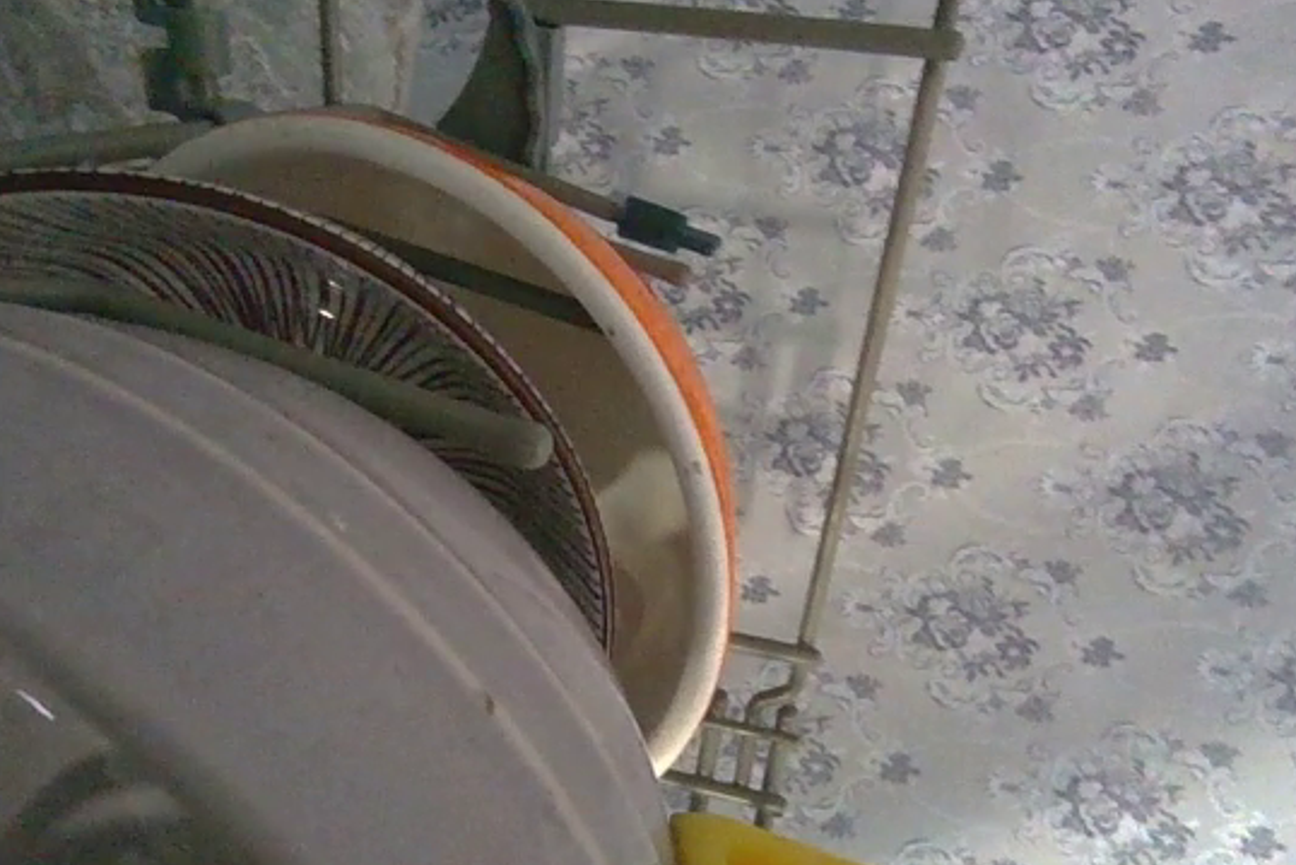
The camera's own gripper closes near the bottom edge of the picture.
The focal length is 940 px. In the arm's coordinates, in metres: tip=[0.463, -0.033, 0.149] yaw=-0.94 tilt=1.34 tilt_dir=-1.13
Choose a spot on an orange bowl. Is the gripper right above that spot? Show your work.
Orange bowl: pixel (661, 459)
Spot straight below the gripper: (37, 746)
Gap right in the image ≈ 0.061 m
Gap up in the image ≈ 0.009 m
Image right, in the arm's axes = (cos(yaw), sin(yaw)) = (cos(-0.94), sin(-0.94)) = (0.590, -0.808)
Image up, in the arm's axes = (-sin(yaw), cos(yaw)) = (0.808, 0.590)
Move = gap right × image right + gap up × image up = 0.061 × (0.590, -0.808) + 0.009 × (0.808, 0.590) = (0.043, -0.044) m
Target = tip + move = (0.463, -0.033) + (0.043, -0.044) = (0.506, -0.077) m
Distance to move = √(0.043² + (-0.044)²) = 0.062 m
Lined up (within 0.02 m)? 0.062 ≥ 0.02, so no
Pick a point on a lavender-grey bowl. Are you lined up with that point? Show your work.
Lavender-grey bowl: pixel (263, 651)
Spot straight below the gripper: (37, 746)
Gap right in the image ≈ -0.019 m (measured parallel to the ground, though from here the point appears right of the landing spot)
Gap up in the image ≈ 0.045 m
Image right, in the arm's axes = (cos(yaw), sin(yaw)) = (cos(-0.94), sin(-0.94)) = (0.590, -0.808)
Image up, in the arm's axes = (-sin(yaw), cos(yaw)) = (0.808, 0.590)
Move = gap right × image right + gap up × image up = -0.019 × (0.590, -0.808) + 0.045 × (0.808, 0.590) = (0.025, 0.042) m
Target = tip + move = (0.463, -0.033) + (0.025, 0.042) = (0.488, 0.009) m
Distance to move = √(0.025² + 0.042²) = 0.049 m
Lined up (within 0.02 m)? 0.049 ≥ 0.02, so no
